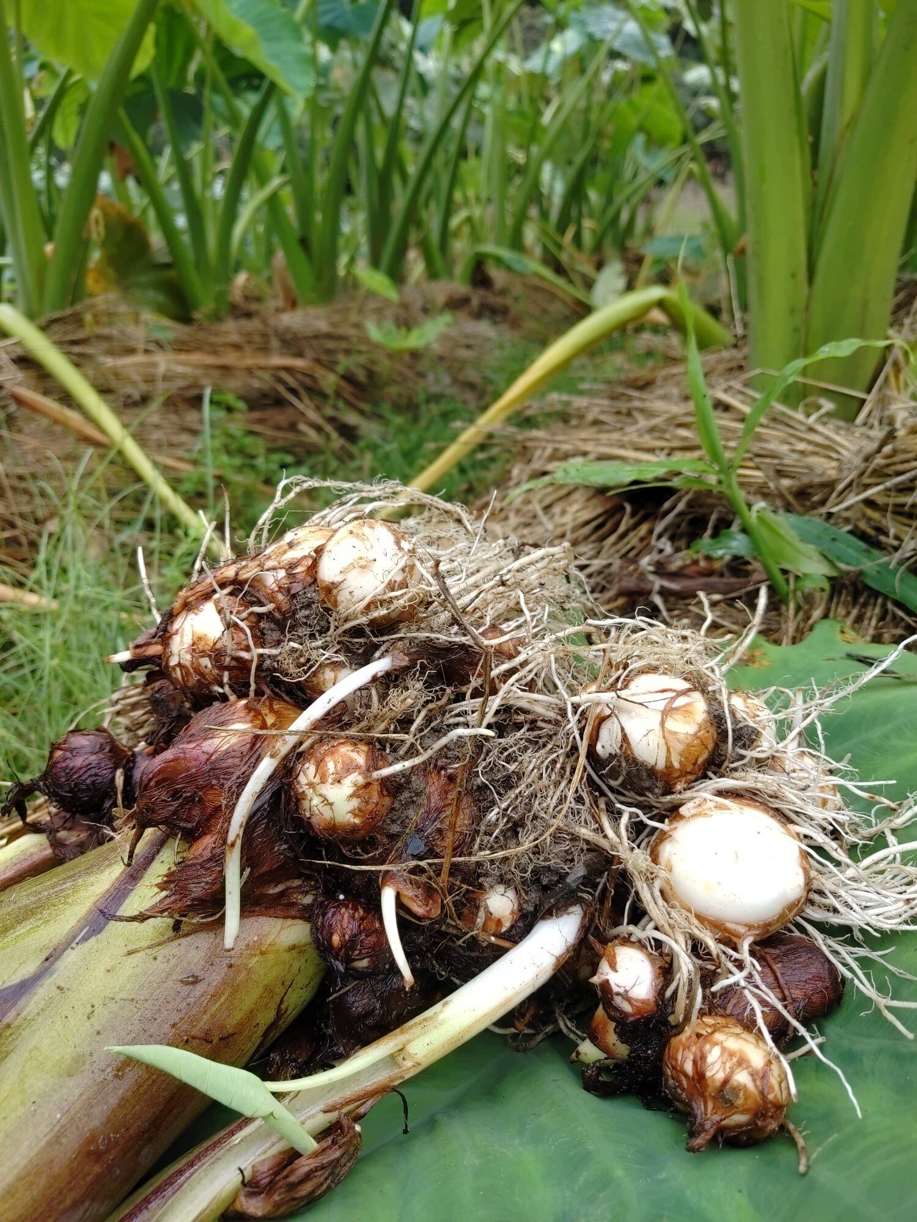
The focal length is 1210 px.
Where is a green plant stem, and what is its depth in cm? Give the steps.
Position in the image: (562, 358)
Edges: (411, 480), (675, 297)
Size in pixels = √((675 − 411)² + (480 − 297)²) = 321 px
Actual size ≈ 22.8 cm
Depth = focal length × actual size / size in pixels = 1210 × 22.8 / 321 = 85.9 cm
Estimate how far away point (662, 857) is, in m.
0.408
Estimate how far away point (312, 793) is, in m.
0.398
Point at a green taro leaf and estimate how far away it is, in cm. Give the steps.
Position in the image: (222, 1087)
Edges: (110, 1048), (313, 1139)
Size in pixels = √((313 − 110)² + (1139 − 1048)²) = 222 px
Actual size ≈ 6.2 cm
Depth = focal length × actual size / size in pixels = 1210 × 6.2 / 222 = 33.8 cm
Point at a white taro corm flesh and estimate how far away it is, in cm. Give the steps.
Position in the image: (653, 731)
Edges: (583, 694), (709, 759)
Size in pixels = √((709 − 583)² + (759 − 694)²) = 142 px
Actual size ≈ 4.9 cm
Depth = focal length × actual size / size in pixels = 1210 × 4.9 / 142 = 41.8 cm
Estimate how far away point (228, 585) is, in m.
0.455
